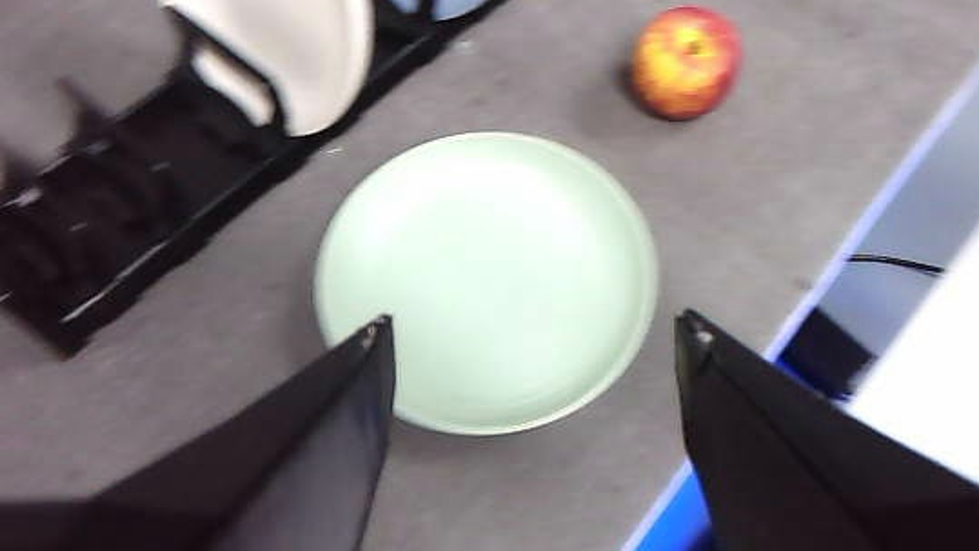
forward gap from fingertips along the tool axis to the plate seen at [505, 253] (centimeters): 36.6
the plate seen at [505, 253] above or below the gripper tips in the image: above
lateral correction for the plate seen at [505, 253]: left
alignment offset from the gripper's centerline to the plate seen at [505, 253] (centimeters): 2.1 to the left, 15.9 down
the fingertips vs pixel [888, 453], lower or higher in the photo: higher
